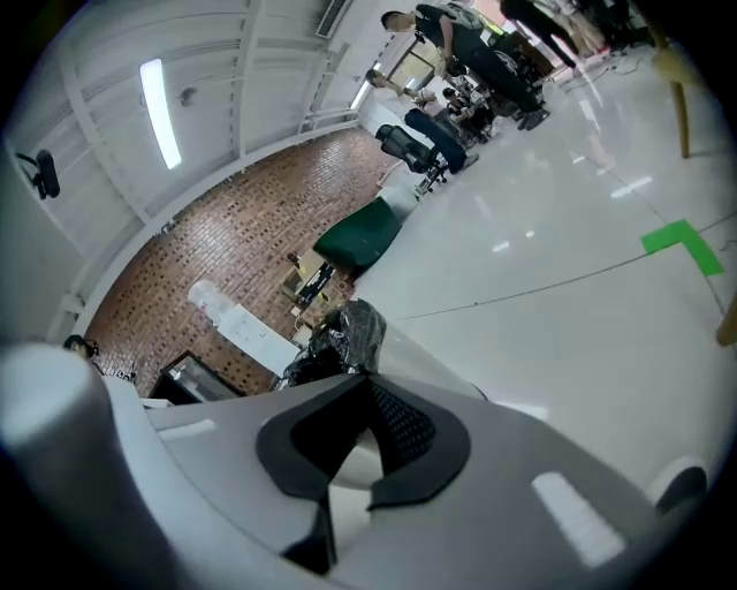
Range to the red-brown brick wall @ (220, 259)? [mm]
Approx. 1690 mm.
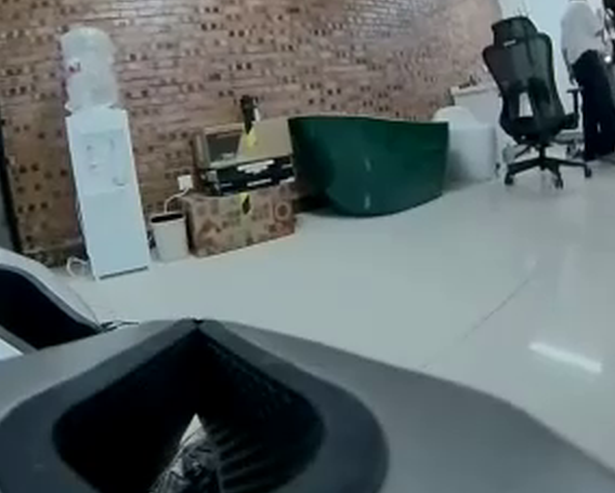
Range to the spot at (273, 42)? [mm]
Approx. 2090 mm.
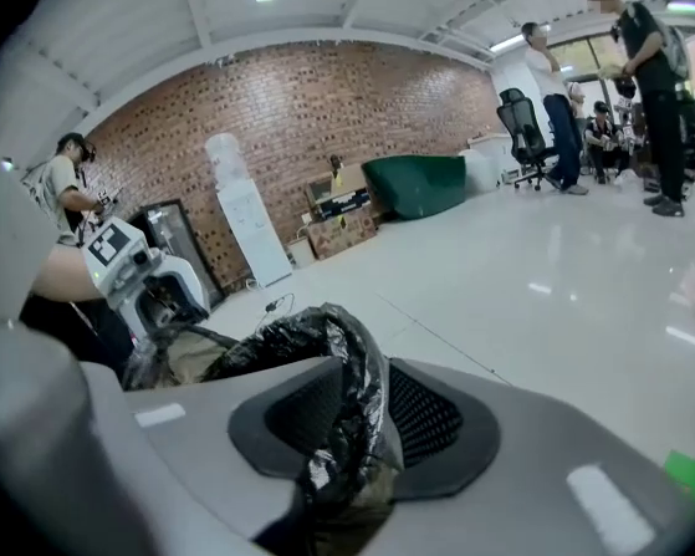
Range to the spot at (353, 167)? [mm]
Approx. 1570 mm.
